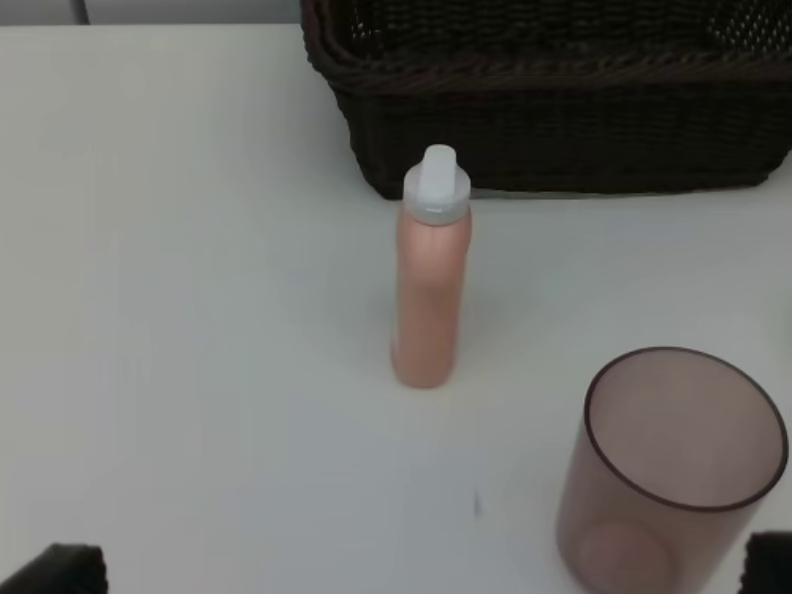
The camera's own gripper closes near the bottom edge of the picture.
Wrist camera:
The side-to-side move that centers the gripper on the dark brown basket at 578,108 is 0.09 metres right.
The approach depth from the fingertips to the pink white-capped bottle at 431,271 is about 0.29 metres.
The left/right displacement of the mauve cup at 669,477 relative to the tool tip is 0.11 metres right.
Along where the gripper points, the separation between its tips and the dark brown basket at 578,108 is 0.40 metres.
